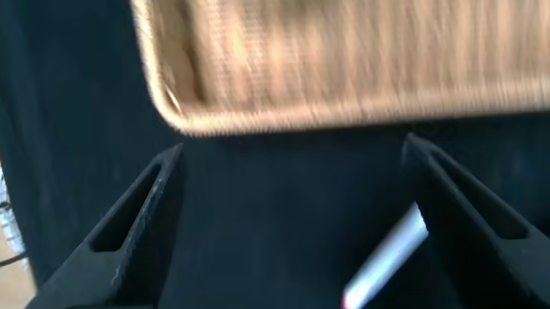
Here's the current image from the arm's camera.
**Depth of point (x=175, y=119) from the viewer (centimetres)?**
It's roughly 20 centimetres from the lens.

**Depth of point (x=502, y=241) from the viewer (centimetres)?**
It's roughly 7 centimetres from the lens.

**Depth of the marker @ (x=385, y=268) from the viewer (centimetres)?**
It's roughly 28 centimetres from the lens.

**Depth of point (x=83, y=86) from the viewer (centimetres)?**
It's roughly 27 centimetres from the lens.

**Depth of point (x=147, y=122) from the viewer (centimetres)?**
It's roughly 27 centimetres from the lens.

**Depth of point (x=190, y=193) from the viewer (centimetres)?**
It's roughly 28 centimetres from the lens.

